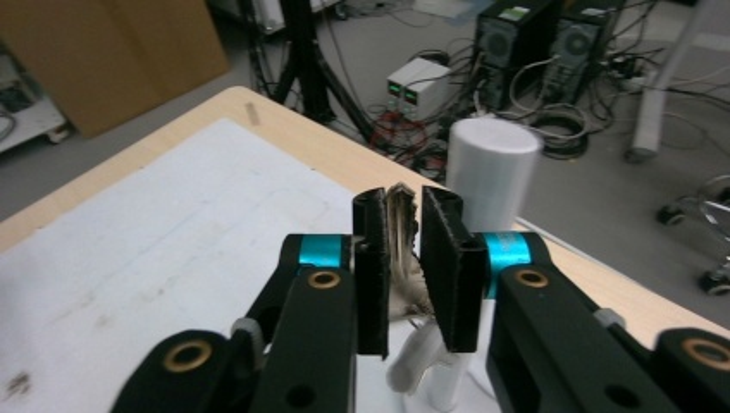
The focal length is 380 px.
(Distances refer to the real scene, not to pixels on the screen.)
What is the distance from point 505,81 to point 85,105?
5.670ft

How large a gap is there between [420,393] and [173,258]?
0.928ft

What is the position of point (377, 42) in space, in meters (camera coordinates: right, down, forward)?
(0.074, -0.901, 2.053)

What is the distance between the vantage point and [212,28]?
5.727ft

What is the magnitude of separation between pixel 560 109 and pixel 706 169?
0.503m

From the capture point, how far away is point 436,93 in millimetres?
1499

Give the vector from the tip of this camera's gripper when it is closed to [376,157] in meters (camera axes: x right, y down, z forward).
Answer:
(0.006, -0.069, 0.373)

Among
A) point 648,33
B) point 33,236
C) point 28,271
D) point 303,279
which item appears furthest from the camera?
point 648,33

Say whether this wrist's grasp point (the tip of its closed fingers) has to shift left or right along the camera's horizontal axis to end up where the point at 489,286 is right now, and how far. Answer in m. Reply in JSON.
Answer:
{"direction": "right", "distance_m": 0.018}

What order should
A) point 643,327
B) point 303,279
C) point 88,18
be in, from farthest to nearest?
point 88,18
point 643,327
point 303,279

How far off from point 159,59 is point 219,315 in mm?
1709

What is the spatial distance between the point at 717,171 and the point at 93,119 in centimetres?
239.2

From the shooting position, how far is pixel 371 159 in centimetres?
48.3

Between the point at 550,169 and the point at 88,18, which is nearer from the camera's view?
the point at 550,169

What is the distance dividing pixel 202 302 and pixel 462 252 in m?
0.340

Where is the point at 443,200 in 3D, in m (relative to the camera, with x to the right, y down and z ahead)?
(0.020, -0.001, 0.097)

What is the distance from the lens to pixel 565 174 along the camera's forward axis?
4.221 feet

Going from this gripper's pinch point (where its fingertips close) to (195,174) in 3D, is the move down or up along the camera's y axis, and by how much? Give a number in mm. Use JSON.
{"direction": "up", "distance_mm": 46}

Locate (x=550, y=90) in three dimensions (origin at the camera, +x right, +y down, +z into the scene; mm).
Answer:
(745, -465, 1494)

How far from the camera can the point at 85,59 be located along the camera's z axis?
1.482 meters

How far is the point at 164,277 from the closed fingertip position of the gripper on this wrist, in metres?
0.347

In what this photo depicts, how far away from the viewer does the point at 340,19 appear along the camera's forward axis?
7.468 ft

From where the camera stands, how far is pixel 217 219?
42.3cm

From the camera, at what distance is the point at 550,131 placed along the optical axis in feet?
4.660

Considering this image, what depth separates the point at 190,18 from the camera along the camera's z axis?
65.10 inches

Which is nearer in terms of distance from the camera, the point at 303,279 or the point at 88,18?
the point at 303,279

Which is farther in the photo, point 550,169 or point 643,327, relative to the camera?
point 550,169
